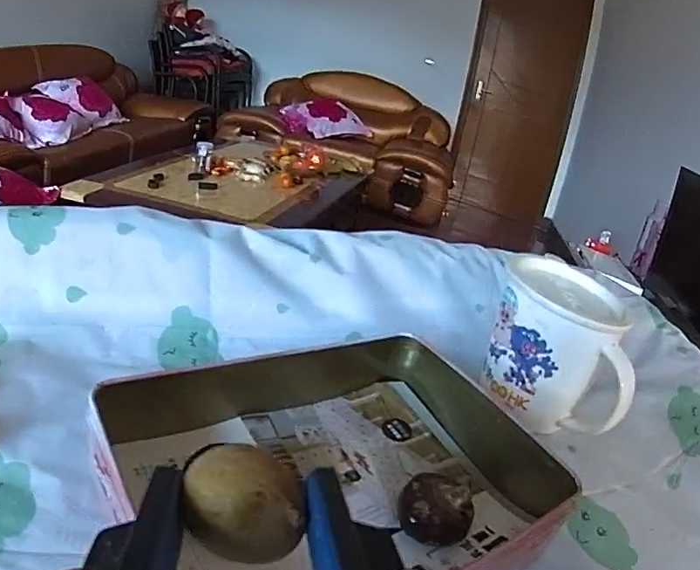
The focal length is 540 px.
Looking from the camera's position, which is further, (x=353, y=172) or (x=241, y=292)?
(x=353, y=172)

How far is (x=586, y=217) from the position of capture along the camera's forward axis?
3.53 m

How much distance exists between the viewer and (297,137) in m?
3.29

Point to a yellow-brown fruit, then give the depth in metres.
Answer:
(240, 512), 0.099 metres

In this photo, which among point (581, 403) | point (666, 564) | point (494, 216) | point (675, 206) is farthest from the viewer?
point (494, 216)

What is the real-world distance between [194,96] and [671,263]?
3374 millimetres

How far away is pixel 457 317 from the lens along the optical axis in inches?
16.44

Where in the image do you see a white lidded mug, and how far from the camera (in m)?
(556, 360), 0.321 m

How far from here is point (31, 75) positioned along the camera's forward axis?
8.086 ft

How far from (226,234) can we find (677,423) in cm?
37.8

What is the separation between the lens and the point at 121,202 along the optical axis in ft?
4.87

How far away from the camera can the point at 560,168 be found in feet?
13.71

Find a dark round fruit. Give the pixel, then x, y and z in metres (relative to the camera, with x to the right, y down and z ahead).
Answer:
(436, 508), at (0.043, 0.102, 0.232)

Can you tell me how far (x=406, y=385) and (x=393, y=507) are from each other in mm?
99

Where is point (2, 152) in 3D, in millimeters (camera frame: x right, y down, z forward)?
(-1342, -576, 1751)

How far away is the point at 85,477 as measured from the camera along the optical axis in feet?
0.72

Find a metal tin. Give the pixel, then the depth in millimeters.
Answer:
[486, 429], 289 millimeters

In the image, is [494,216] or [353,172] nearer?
[353,172]

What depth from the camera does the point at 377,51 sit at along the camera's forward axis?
401.6 centimetres

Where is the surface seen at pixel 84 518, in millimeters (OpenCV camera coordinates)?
(-116, 104, 199)

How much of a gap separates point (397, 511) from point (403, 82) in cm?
423.5
